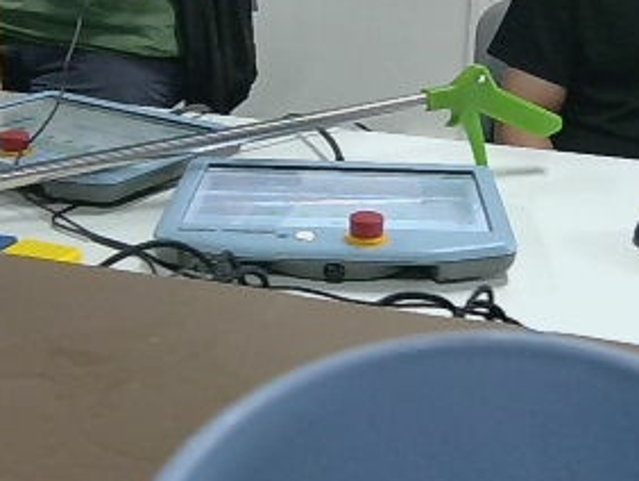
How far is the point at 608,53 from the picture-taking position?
1.37 metres

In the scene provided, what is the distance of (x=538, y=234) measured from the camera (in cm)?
95.1

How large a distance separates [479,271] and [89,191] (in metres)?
0.36

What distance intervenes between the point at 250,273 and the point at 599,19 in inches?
29.95

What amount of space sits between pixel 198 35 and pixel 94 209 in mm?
724

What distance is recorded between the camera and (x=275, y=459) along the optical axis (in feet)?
0.64

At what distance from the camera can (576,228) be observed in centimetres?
97.4

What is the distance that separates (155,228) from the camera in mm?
871

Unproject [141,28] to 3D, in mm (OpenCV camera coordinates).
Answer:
(-271, -324, 1596)

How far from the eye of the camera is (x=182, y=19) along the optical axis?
5.332ft

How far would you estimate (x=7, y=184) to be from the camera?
93.7 centimetres

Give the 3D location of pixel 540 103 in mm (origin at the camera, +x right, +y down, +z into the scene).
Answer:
(307, -190, 1433)

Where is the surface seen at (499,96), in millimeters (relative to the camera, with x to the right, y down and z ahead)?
(187, -149, 1071)

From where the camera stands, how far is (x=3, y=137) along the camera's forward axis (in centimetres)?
101.3

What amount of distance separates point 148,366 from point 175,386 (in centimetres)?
2.4

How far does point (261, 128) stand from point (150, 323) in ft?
1.73

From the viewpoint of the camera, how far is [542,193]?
3.486 feet
